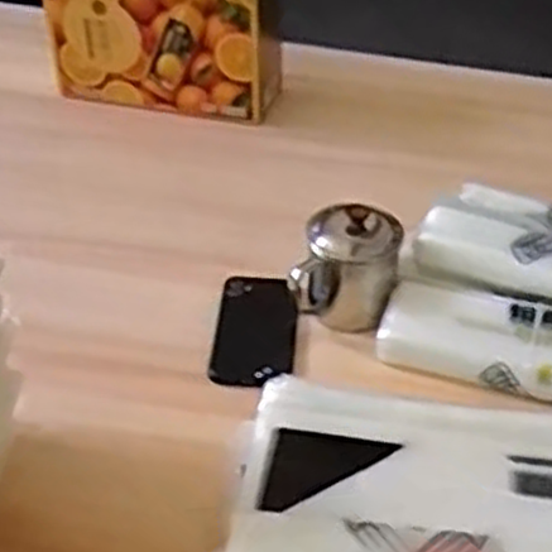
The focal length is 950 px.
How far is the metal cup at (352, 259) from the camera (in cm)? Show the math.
Edge pixels: (373, 205), (330, 329)
True size ≈ 12.8 cm
Size in pixels = √((373 − 330)² + (329 − 205)²) = 131 px
Distance = focal length × true size / size in pixels = 950 × 12.8 / 131 = 92.8 cm
